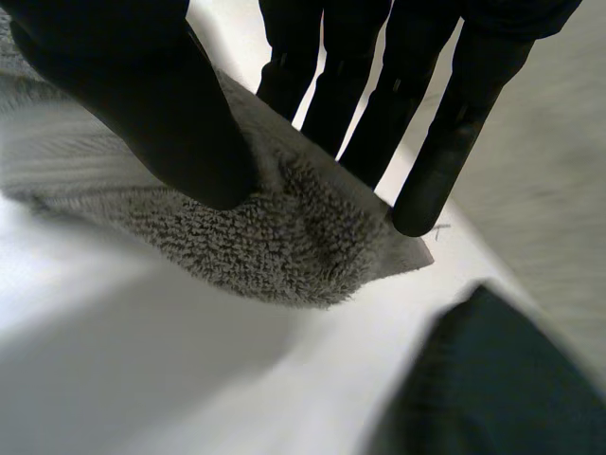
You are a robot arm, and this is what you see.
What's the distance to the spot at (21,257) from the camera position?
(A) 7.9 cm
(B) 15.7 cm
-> (B) 15.7 cm
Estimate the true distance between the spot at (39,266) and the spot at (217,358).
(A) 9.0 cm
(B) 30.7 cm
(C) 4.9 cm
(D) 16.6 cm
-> (A) 9.0 cm
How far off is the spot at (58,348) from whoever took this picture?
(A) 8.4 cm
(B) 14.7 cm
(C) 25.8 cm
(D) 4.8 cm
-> (B) 14.7 cm
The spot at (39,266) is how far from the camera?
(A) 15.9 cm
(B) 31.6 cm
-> (A) 15.9 cm
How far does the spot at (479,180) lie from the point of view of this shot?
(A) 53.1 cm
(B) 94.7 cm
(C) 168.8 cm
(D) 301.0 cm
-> (A) 53.1 cm
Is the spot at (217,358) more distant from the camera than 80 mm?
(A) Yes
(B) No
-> (A) Yes
